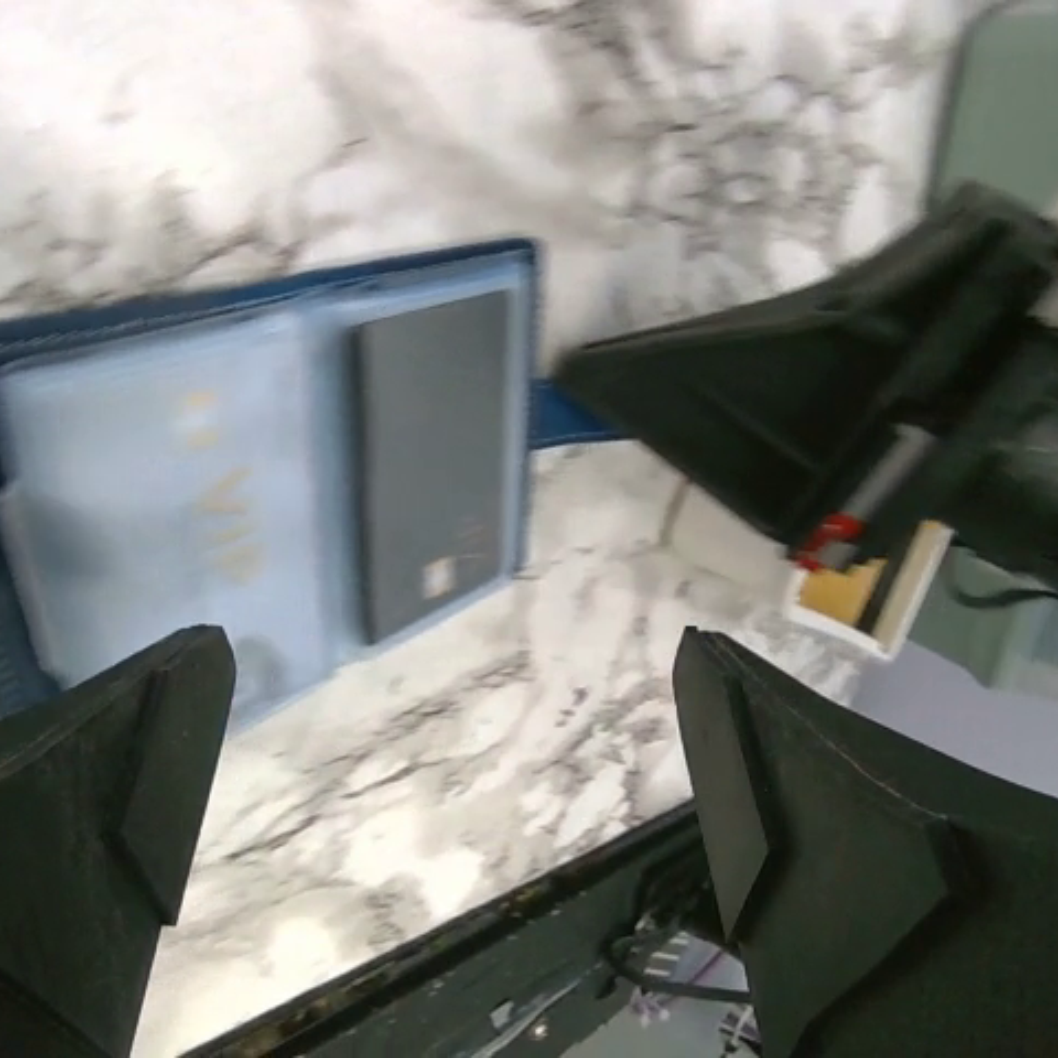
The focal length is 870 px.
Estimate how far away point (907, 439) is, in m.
0.211
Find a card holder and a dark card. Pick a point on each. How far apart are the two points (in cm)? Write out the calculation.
Card holder: pixel (278, 461), depth ≈ 18.5 cm
Dark card: pixel (430, 364), depth ≈ 20.9 cm
Difference in the image plane ≈ 4.0 cm
Depth difference = 20.9 - 18.5 = 2.4 cm
Distance = √(difference in the image plane² + depth difference²) = √(4.0² + 2.4²) = 4.7 cm
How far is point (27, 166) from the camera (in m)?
0.139
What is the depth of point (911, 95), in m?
0.408
